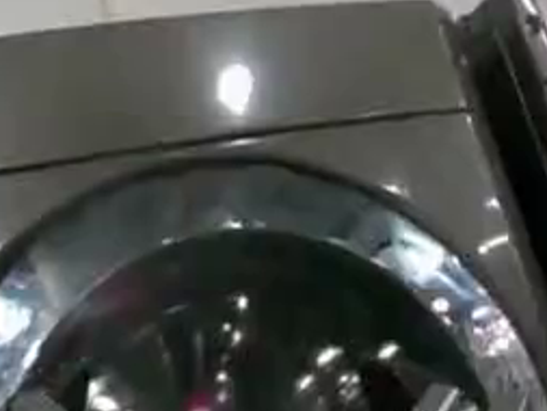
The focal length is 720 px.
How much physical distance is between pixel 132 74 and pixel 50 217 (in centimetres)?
15.7

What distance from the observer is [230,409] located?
25.10 inches

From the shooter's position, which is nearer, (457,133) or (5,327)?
(5,327)

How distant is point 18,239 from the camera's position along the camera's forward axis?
563 millimetres

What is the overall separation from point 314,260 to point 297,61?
0.20 meters

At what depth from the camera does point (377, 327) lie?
2.225 feet

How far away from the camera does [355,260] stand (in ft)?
2.19

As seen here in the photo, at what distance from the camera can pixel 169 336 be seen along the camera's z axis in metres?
0.63

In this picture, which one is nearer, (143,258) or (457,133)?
(143,258)

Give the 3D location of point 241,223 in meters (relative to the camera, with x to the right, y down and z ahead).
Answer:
(-0.030, 0.016, 0.634)

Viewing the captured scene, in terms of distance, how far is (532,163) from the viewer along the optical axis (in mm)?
864

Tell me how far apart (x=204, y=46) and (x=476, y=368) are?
1.278 ft

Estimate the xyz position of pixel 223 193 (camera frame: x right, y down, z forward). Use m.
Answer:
(-0.046, -0.010, 0.634)

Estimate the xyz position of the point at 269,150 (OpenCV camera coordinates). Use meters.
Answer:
(-0.006, -0.051, 0.666)

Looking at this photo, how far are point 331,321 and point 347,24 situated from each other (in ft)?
1.00

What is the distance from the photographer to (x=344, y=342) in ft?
2.22

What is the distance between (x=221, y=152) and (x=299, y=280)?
138mm

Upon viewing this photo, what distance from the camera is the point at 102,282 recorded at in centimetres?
57.5

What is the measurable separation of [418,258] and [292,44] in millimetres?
242

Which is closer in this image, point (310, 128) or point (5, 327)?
point (5, 327)

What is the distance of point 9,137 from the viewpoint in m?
0.59
